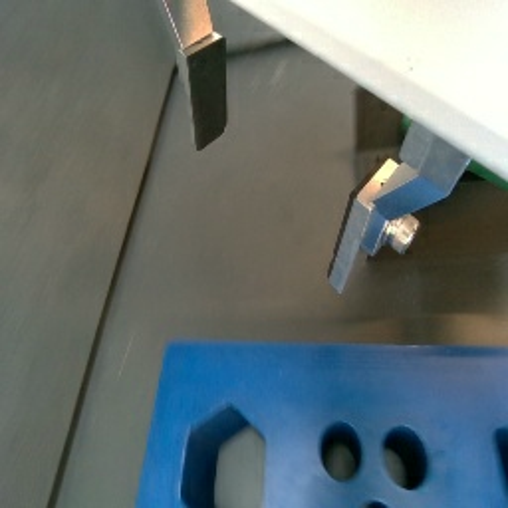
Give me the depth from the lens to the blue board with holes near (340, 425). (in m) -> 0.144 meters.
